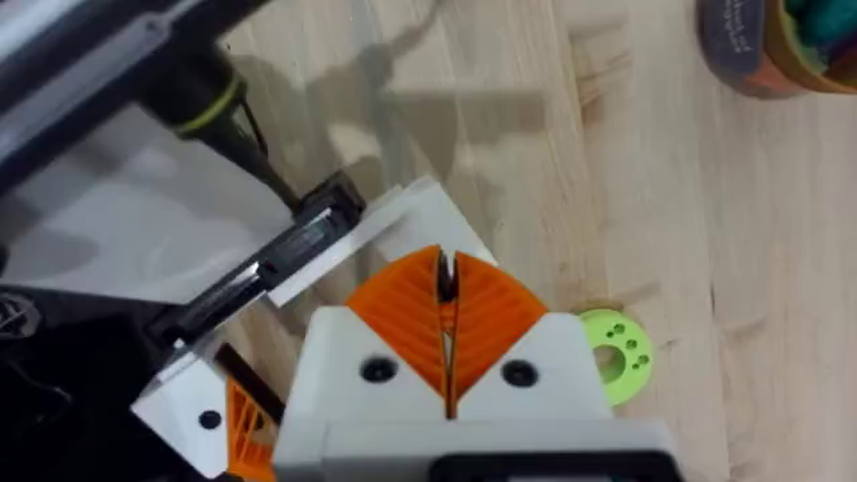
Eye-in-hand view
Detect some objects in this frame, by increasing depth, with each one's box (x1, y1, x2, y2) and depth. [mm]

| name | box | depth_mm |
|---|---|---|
| cylindrical container | [699, 0, 857, 98] | 315 |
| lime green plastic disc | [578, 309, 653, 406] | 418 |

